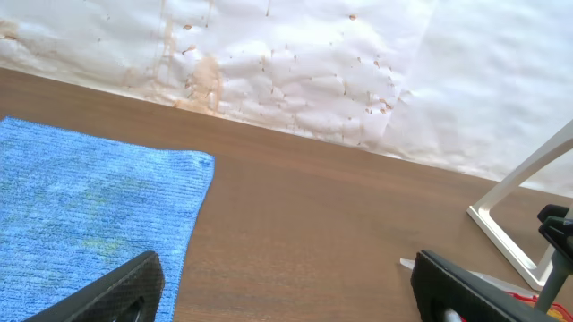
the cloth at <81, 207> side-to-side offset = Left 22.4 centimeters.
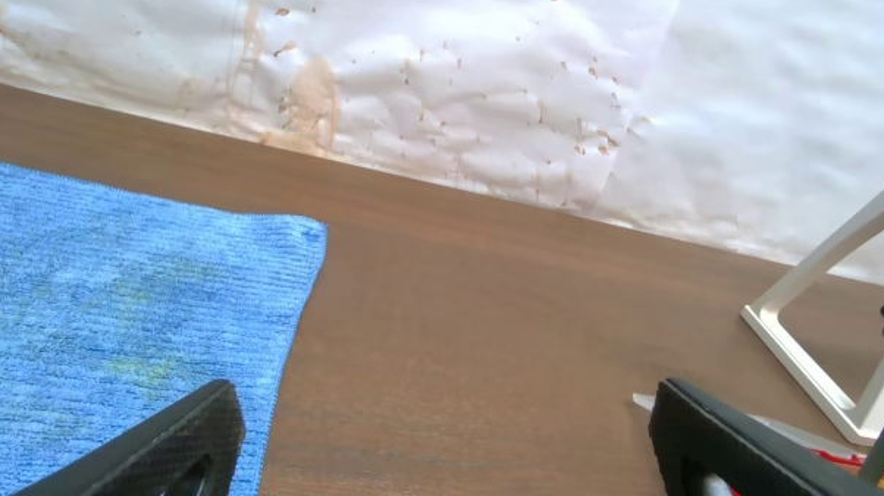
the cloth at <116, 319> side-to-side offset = Left 21.3 centimeters.
